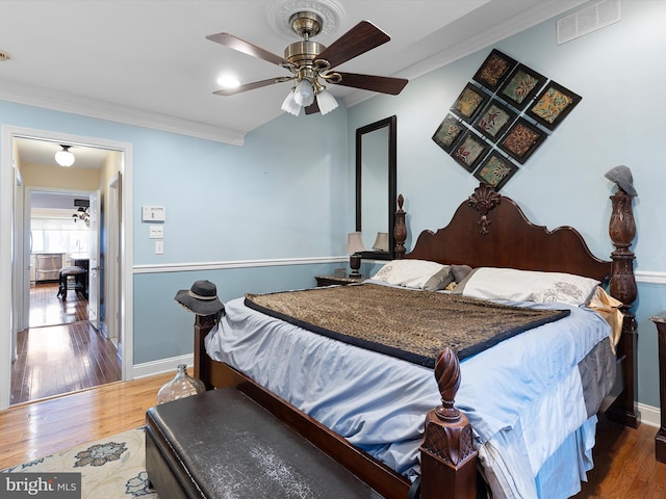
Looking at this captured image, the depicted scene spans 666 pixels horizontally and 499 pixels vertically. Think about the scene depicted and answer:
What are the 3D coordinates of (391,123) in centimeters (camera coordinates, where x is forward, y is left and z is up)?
(399, -67, 143)

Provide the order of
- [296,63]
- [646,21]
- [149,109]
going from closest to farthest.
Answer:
1. [296,63]
2. [646,21]
3. [149,109]

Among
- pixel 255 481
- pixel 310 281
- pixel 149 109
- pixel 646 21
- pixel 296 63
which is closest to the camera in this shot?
pixel 255 481

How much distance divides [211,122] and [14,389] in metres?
2.78

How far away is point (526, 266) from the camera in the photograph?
2.83 meters

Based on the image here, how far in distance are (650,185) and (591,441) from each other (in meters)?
1.72

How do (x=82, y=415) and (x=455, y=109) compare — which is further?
(x=455, y=109)

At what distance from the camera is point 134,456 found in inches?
78.8

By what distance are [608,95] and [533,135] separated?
20.4 inches

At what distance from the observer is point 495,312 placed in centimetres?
199

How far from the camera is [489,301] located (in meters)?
2.35

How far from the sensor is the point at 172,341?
3316mm

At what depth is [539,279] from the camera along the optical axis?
247 cm

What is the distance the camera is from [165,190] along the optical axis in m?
3.26

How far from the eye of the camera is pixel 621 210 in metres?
2.31

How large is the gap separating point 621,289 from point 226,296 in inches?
129

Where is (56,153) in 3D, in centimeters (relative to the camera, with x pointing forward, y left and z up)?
(411, 322, 112)

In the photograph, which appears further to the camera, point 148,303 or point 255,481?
point 148,303

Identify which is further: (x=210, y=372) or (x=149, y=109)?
(x=149, y=109)

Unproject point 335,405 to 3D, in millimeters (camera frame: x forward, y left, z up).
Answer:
(1398, -10, -621)

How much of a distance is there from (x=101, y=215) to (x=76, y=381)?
261cm

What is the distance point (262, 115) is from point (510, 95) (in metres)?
2.14

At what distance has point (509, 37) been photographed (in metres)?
3.00
